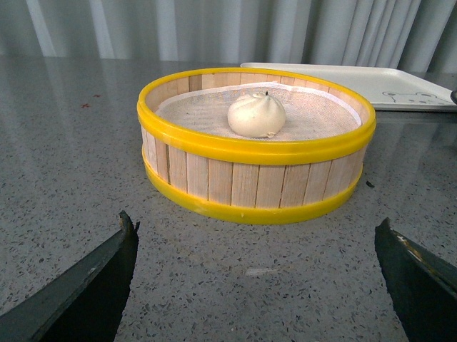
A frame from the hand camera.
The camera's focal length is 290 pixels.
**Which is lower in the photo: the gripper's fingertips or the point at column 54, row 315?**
the point at column 54, row 315

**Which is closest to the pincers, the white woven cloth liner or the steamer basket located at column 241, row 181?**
the steamer basket

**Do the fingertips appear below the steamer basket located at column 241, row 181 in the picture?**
yes

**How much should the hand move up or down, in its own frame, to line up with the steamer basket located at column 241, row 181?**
down 3.1 cm

